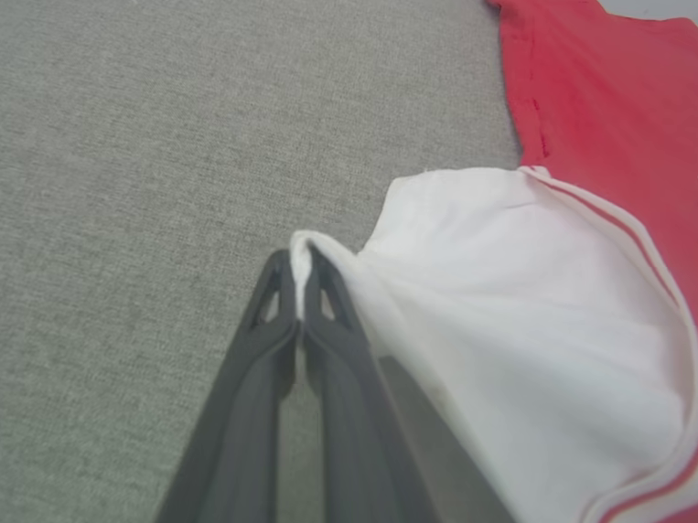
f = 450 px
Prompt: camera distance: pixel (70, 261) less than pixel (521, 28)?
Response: Yes.

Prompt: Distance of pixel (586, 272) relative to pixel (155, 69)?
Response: Approximately 8.0 inches.

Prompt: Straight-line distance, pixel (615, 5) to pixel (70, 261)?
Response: Approximately 27.8 inches.

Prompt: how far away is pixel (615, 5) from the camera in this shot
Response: Approximately 22.6 inches.

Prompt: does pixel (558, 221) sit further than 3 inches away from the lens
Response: Yes.

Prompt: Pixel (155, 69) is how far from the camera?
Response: Approximately 7.7 inches.

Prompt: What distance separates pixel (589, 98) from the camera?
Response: Approximately 10.1 inches.

